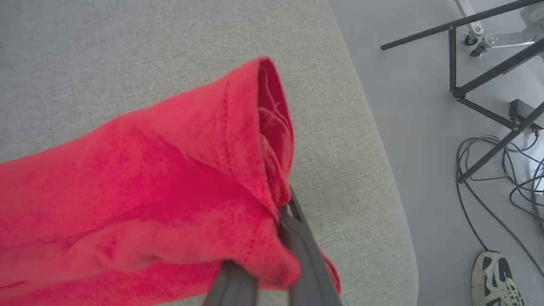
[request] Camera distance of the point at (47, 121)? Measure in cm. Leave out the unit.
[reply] 17.1
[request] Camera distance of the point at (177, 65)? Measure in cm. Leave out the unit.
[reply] 20.0
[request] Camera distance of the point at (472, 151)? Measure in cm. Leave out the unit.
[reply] 89.0
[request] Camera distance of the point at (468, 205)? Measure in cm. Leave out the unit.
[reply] 88.0
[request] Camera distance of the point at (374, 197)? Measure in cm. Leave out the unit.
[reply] 20.2
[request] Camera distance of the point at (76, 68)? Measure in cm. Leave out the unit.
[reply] 18.6
